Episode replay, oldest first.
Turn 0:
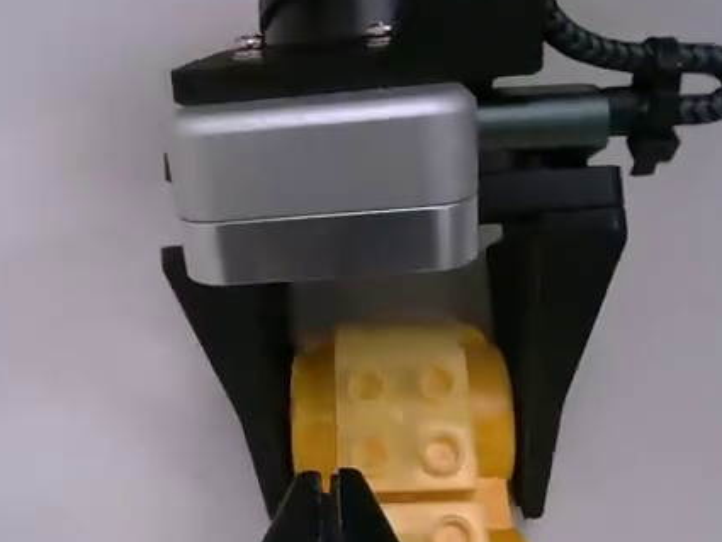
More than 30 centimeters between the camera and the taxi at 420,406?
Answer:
No.
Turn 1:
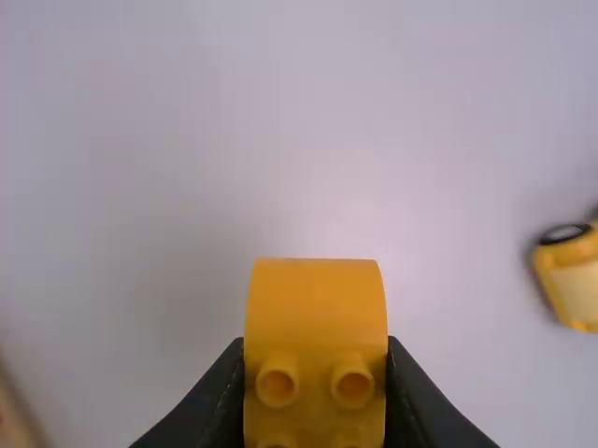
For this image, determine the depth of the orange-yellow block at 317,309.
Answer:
8.2 centimeters.
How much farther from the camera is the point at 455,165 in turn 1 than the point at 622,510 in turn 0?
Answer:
4.2 centimeters.
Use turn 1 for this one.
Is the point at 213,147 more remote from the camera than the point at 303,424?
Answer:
Yes.
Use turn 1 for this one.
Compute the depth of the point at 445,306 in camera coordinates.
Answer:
22.0 centimeters.
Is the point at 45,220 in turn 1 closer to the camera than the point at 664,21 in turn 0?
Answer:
Yes.
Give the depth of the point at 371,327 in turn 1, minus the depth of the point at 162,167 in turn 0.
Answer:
-16.1 centimeters.
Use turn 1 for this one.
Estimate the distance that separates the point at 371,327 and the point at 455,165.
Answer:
17.6 centimeters.
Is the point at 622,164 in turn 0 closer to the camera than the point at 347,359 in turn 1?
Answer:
No.
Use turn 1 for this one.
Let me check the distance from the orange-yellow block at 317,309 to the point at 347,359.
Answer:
1.2 centimeters.
